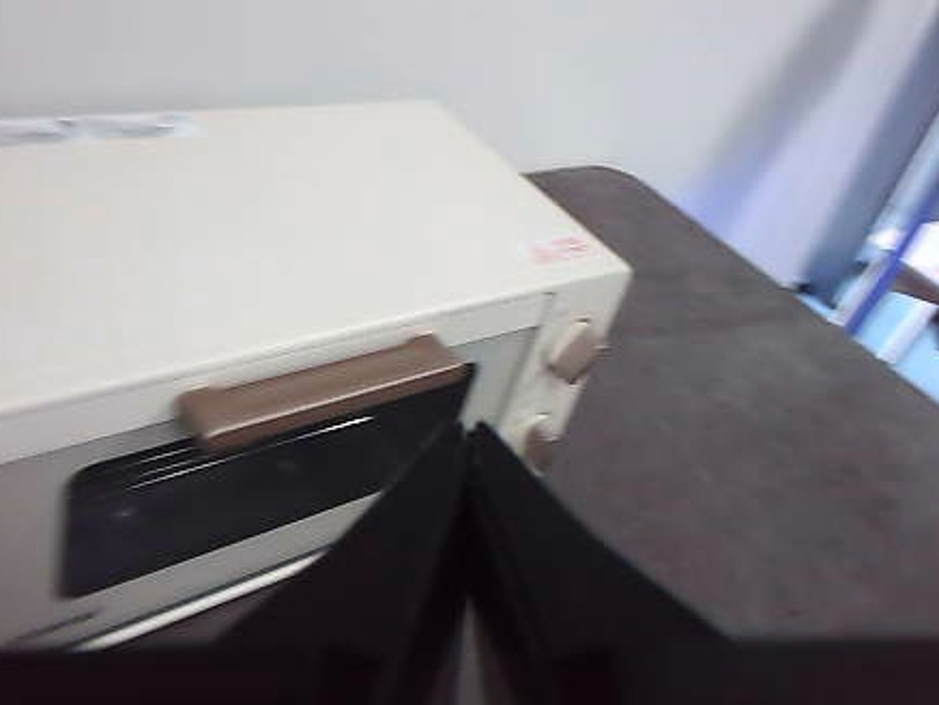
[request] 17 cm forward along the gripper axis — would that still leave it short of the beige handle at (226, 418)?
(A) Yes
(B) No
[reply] A
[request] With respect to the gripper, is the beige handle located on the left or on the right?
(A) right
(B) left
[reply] B
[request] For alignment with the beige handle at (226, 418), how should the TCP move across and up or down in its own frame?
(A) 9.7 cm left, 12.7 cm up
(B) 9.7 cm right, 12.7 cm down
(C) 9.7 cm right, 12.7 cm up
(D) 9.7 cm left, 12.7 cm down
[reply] D
